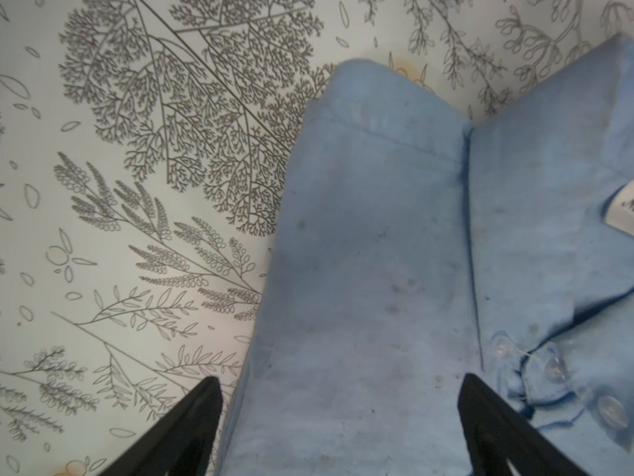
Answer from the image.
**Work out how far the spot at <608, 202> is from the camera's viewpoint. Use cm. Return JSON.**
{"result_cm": 10.5}

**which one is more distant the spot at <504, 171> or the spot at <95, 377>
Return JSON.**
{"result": "spot at <95, 377>"}

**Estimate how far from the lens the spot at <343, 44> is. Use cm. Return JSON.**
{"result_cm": 11.2}

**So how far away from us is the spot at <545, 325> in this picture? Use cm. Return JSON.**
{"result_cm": 11.6}

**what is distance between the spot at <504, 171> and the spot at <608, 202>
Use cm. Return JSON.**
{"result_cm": 5.2}

